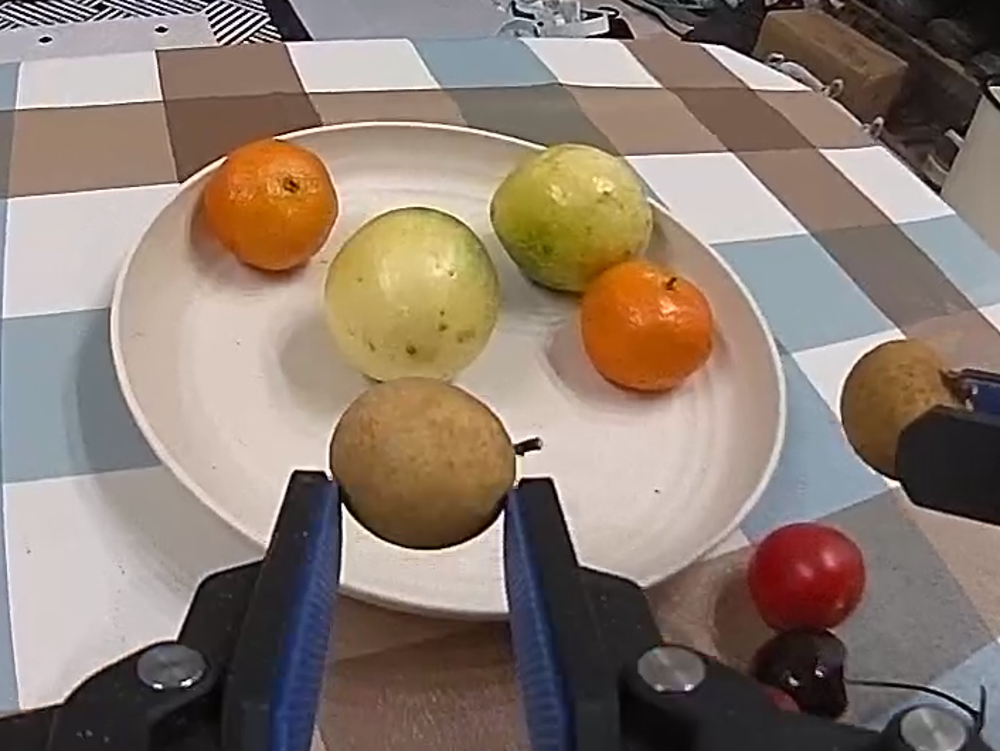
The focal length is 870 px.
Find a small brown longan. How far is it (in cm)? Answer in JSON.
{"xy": [422, 461], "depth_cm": 12.4}
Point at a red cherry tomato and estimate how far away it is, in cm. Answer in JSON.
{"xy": [805, 574], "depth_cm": 25.0}
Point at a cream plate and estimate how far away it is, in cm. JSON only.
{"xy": [220, 380], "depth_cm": 31.3}
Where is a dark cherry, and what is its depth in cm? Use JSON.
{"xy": [800, 666], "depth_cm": 22.9}
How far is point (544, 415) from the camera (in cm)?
32.5
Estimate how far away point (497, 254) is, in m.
0.393
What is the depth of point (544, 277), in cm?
36.5
